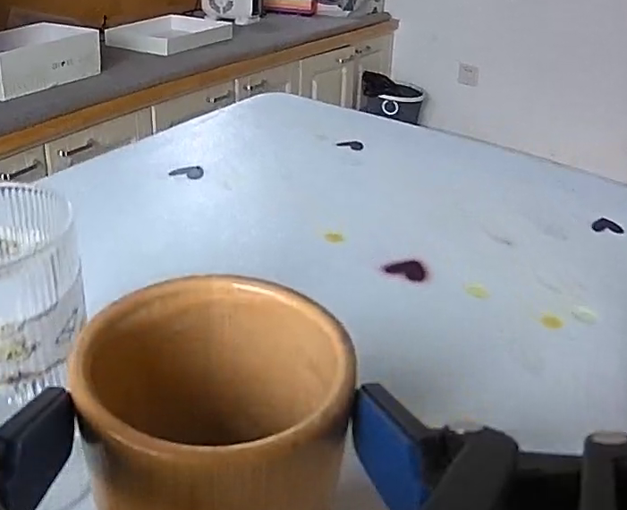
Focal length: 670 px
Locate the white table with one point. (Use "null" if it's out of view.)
[471, 239]
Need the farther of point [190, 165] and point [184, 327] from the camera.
point [190, 165]
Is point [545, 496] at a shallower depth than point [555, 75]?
yep
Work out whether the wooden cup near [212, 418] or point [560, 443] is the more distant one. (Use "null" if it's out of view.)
point [560, 443]
